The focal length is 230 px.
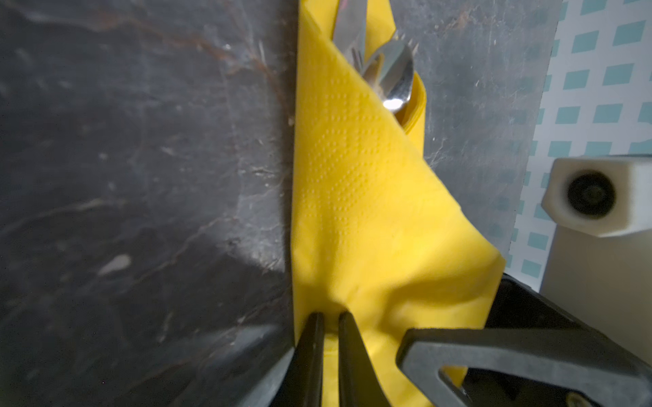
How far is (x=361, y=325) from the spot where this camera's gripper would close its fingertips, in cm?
1.6

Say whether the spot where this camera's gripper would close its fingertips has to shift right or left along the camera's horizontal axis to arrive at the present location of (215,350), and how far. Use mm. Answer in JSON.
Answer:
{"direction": "left", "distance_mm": 35}

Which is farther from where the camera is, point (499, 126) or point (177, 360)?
point (499, 126)

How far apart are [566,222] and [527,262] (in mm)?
517

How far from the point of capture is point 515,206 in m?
0.438

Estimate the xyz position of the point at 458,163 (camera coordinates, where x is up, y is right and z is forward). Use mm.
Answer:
(26, 106, 188)

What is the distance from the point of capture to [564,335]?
0.093m

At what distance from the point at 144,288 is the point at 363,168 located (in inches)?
2.68

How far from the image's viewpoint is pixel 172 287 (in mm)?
60

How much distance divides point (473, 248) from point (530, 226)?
526 millimetres

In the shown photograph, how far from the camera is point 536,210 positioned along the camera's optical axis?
48.2 centimetres

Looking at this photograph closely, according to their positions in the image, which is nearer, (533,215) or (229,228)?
(229,228)

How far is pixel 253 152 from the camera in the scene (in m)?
0.069

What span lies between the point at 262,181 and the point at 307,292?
0.142 feet

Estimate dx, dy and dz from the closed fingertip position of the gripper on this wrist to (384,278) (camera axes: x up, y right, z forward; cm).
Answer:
(1.7, 2.5, 0.7)

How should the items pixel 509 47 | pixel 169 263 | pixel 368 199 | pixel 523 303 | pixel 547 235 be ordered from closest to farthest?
pixel 169 263 < pixel 368 199 < pixel 523 303 < pixel 509 47 < pixel 547 235

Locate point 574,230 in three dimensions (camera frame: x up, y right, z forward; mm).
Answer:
(-16, 125, 116)

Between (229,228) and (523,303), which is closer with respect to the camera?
(229,228)

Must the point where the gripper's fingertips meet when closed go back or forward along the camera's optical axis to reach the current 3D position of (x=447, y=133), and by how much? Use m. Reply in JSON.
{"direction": "forward", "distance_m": 0.068}

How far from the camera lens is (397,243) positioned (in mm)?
97

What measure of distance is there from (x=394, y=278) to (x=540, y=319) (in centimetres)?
8.2

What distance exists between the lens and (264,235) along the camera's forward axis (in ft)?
0.251

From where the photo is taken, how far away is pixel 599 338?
92 mm

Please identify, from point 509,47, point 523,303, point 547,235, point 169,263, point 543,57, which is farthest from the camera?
point 547,235

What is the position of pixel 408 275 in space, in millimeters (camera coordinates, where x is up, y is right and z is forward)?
(-34, 37, 107)

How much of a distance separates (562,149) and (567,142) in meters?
0.013

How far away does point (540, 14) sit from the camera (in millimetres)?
305
